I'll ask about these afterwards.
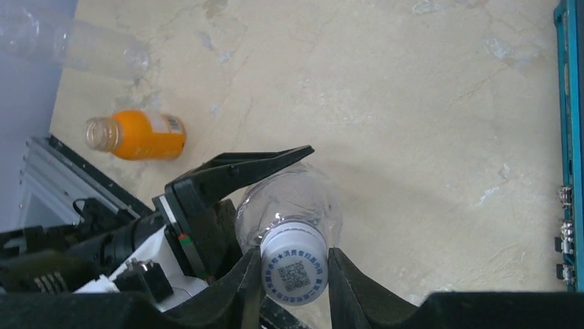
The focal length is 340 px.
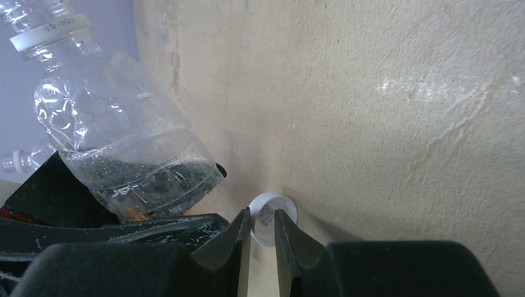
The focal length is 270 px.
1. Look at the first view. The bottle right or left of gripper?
left
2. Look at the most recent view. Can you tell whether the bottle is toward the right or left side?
left
